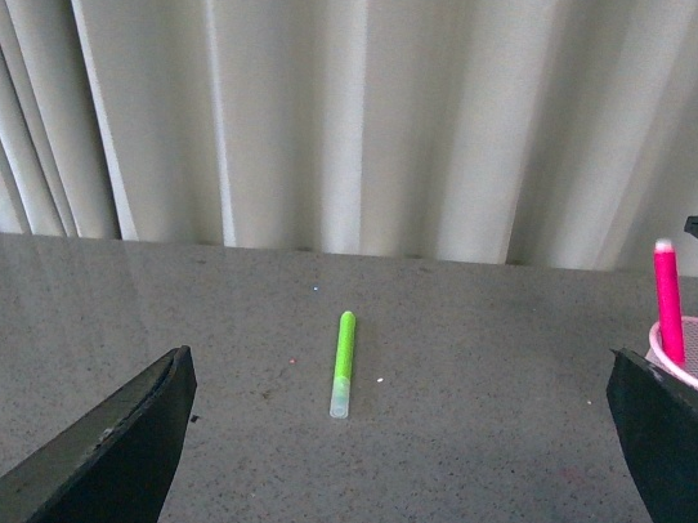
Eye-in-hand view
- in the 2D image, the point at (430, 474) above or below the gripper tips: Below.
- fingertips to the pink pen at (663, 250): 33.5 cm.
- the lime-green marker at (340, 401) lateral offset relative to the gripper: Left by 1.7 cm.
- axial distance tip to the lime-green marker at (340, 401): 24.9 cm.
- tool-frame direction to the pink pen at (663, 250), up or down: Down.
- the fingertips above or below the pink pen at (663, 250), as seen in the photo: Below.
